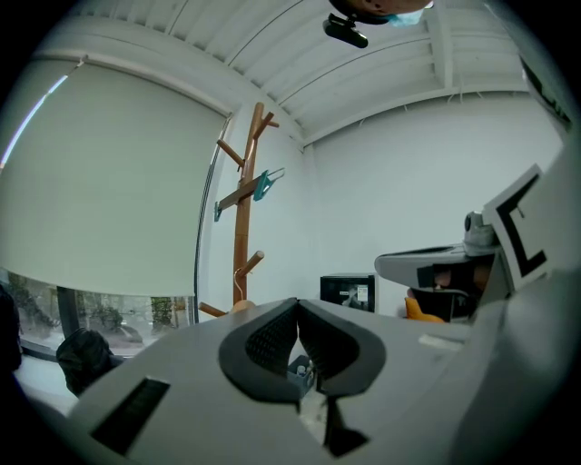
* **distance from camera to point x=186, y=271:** 30 in
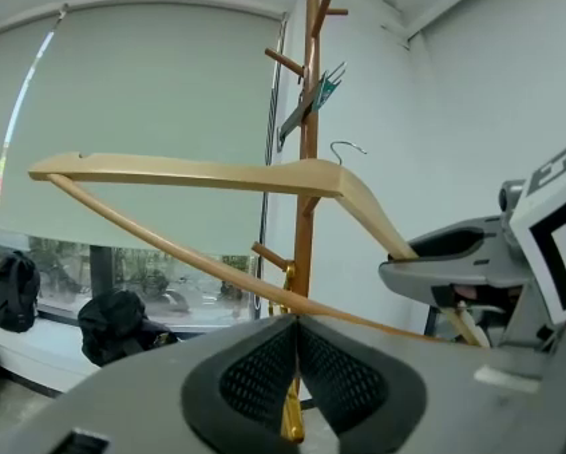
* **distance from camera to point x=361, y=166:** 40 in
